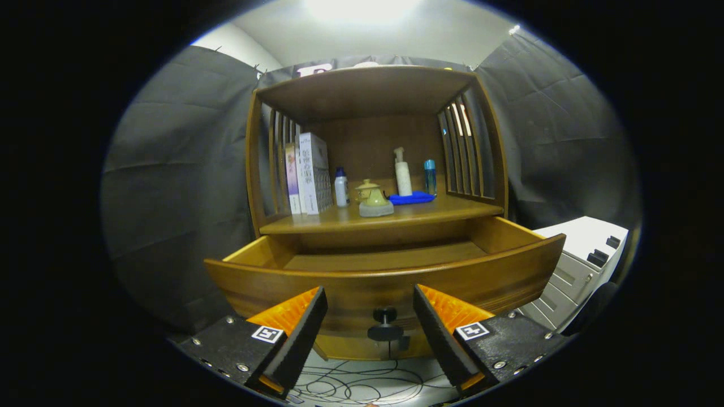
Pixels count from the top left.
spatial distance the yellow-green lidded pot located at column 374, row 201 to the blue tube located at column 430, row 176: 26.3cm
measured depth of the blue tube located at column 430, row 176: 55.0cm
true distance the blue cloth located at column 412, row 198 to the tall white pump bottle located at column 402, row 172: 11.5cm
depth at the blue cloth located at column 412, row 198: 50.4cm
